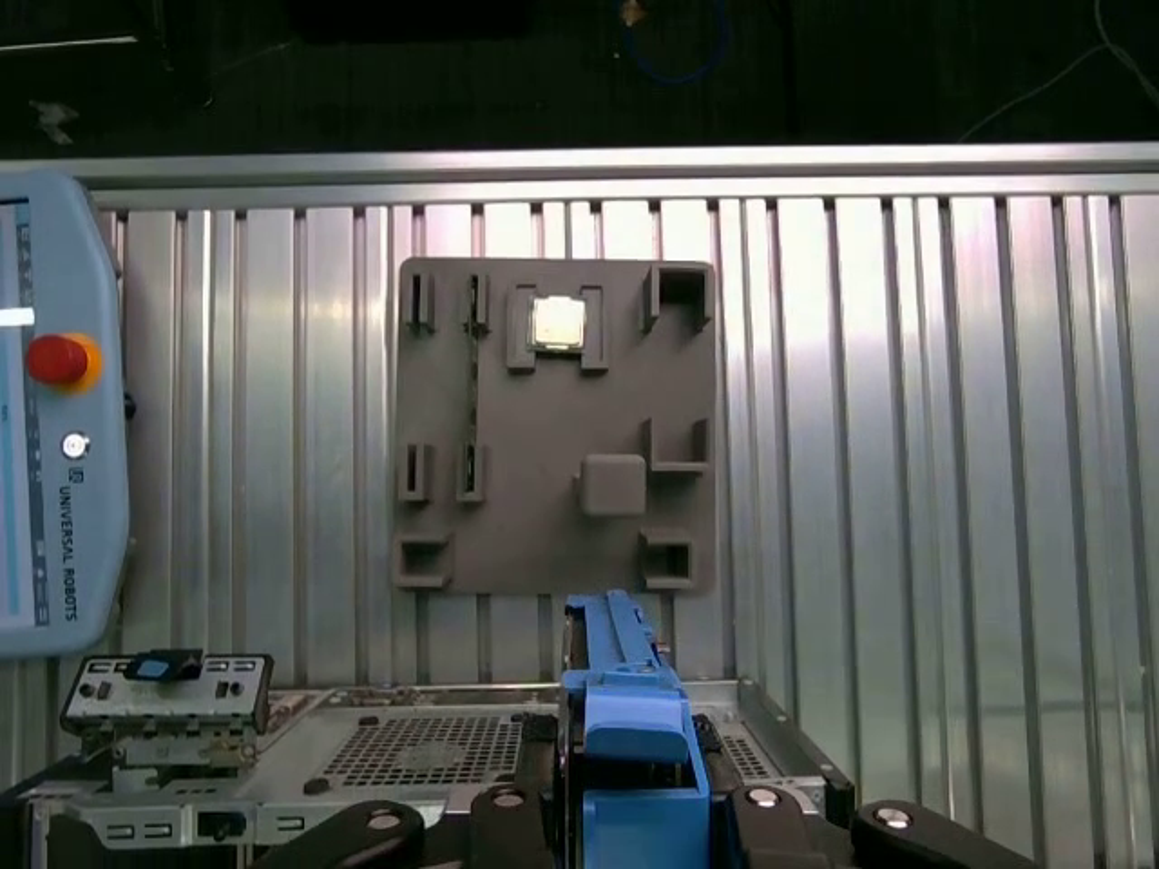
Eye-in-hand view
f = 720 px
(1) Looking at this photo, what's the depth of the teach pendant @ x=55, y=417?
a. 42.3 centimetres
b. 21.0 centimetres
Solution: a. 42.3 centimetres
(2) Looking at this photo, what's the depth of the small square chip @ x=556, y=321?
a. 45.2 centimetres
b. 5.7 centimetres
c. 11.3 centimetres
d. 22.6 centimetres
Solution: a. 45.2 centimetres
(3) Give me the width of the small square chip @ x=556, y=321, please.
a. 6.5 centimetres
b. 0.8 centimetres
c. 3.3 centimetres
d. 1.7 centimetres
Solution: c. 3.3 centimetres
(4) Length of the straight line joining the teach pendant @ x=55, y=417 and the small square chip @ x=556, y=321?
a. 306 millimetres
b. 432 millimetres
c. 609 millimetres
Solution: a. 306 millimetres
